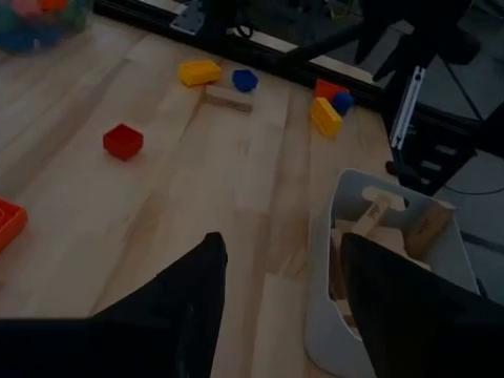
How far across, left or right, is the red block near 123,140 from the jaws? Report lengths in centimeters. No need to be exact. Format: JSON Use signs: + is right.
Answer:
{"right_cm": -16}
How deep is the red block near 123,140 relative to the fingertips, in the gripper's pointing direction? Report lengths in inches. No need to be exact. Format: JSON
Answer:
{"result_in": 11}
